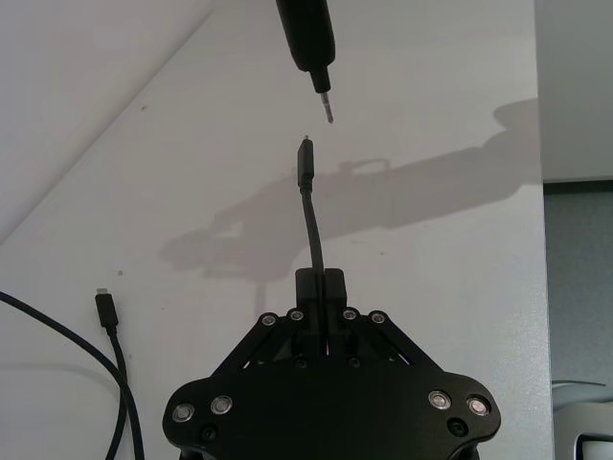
Query: What's the length of the vector from the surface at <487, 90> to the surface at <524, 17>?
(A) 9 centimeters
(B) 5 centimeters
(C) 14 centimeters
Result: (C)
Query: What's the length of the vector from the surface at <125, 280> to the surface at <377, 71>?
(A) 4 centimeters
(B) 8 centimeters
(C) 32 centimeters
(D) 16 centimeters
Result: (C)
Query: What's the length of the vector from the surface at <499, 335> to the surface at <285, 327>?
(A) 7 centimeters
(B) 14 centimeters
Result: (B)
Query: camera to the surface at <524, 17> distance pls
(A) 26 centimeters
(B) 42 centimeters
Result: (B)
Query: Depth-wise, the surface at <499, 335> or the surface at <487, 90>: which comes first?
(A) the surface at <487, 90>
(B) the surface at <499, 335>
Result: (B)
Query: What's the camera's distance to the surface at <37, 62>?
(A) 60 centimeters
(B) 35 centimeters
(C) 177 centimeters
(D) 103 centimeters
Result: (B)
Query: Tell me how far into the scene the surface at <377, 71> sits, measured from the camera.
(A) 40 centimeters
(B) 58 centimeters
Result: (A)
